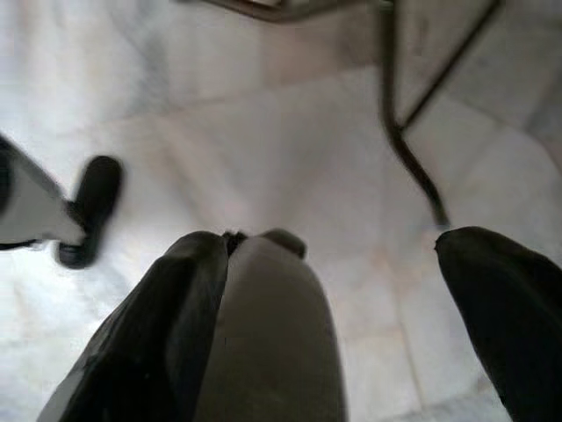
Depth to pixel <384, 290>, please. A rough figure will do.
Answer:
Approximately 666 millimetres
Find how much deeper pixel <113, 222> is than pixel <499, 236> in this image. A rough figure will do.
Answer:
Approximately 514 millimetres
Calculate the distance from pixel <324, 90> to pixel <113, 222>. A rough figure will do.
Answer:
Approximately 429 millimetres
